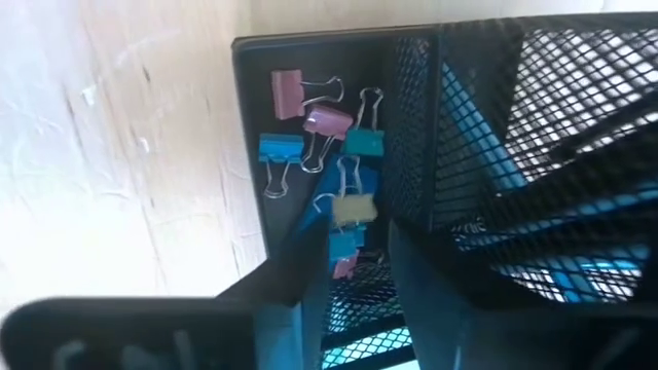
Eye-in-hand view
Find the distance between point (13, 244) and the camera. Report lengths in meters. 0.105 meters.
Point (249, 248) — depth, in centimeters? 12.9 centimeters.
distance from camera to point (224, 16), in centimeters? 9.8 centimeters.
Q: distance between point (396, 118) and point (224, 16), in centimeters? 6.3 centimeters.
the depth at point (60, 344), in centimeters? 3.3 centimeters.
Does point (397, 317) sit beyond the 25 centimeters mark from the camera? No.
